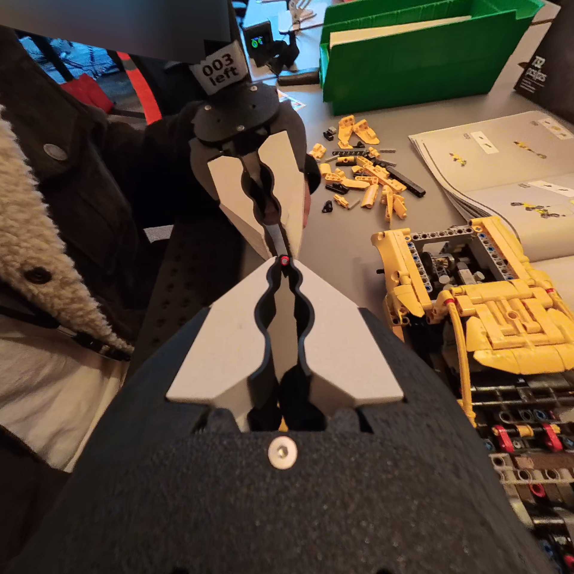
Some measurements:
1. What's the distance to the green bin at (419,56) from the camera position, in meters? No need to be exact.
It's 0.37m away.
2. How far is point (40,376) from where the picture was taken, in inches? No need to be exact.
Close to 8in.
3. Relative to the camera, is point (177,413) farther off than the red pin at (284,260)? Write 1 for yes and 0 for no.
0
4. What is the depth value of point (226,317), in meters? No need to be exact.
The depth is 0.09m.
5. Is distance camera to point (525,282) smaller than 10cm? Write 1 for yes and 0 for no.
0
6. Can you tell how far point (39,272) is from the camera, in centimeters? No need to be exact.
Depth: 17cm.
